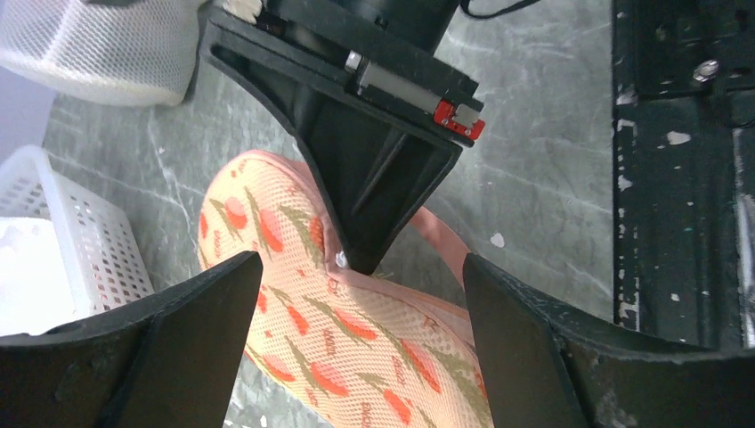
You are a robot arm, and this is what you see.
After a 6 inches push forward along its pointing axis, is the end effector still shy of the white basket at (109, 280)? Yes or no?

No

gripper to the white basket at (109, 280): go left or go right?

Pretty sure it's left.

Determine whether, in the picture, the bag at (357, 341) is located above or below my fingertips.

The bag at (357, 341) appears below the fingertips in the picture.

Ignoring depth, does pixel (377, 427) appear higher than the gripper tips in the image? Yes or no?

No.

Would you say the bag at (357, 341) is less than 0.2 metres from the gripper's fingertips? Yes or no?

Yes

